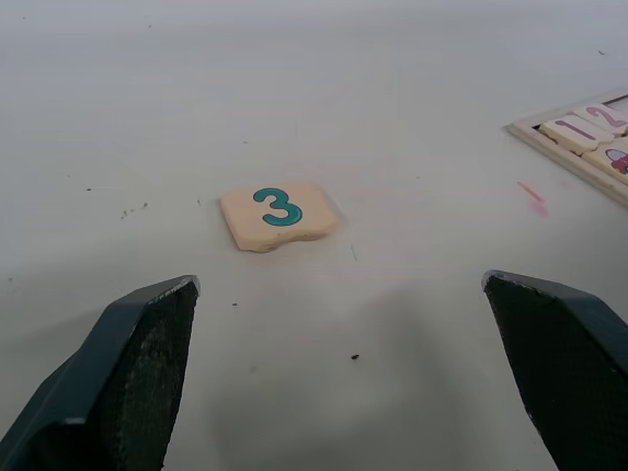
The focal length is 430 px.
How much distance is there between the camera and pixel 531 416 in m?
0.08

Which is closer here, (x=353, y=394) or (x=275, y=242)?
(x=353, y=394)

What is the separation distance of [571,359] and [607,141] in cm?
20.7

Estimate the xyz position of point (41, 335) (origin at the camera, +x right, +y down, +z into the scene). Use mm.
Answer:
(-70, 26, 107)

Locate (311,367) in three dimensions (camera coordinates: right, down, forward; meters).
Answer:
(-0.001, 0.035, 0.115)

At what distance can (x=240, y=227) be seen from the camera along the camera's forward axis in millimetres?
144

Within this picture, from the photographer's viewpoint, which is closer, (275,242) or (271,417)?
(271,417)

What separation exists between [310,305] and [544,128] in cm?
17.9

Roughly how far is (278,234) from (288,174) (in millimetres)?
36

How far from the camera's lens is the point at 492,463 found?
10.4cm

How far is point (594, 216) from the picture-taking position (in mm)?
188

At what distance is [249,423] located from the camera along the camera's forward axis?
0.332 ft

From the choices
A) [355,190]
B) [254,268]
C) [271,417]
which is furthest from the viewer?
[355,190]

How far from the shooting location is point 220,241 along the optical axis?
0.464 feet

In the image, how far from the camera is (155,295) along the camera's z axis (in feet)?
0.26

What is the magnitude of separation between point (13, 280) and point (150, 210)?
0.04 m

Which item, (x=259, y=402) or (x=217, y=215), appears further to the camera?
(x=217, y=215)

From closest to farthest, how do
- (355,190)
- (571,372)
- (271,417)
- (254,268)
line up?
(571,372), (271,417), (254,268), (355,190)

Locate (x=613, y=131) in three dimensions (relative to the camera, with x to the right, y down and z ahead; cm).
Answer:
(16.5, -5.7, 24.1)

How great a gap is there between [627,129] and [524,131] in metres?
0.07

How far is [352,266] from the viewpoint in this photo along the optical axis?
0.14 meters

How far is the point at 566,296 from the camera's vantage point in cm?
7.7

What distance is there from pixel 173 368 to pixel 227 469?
28 millimetres
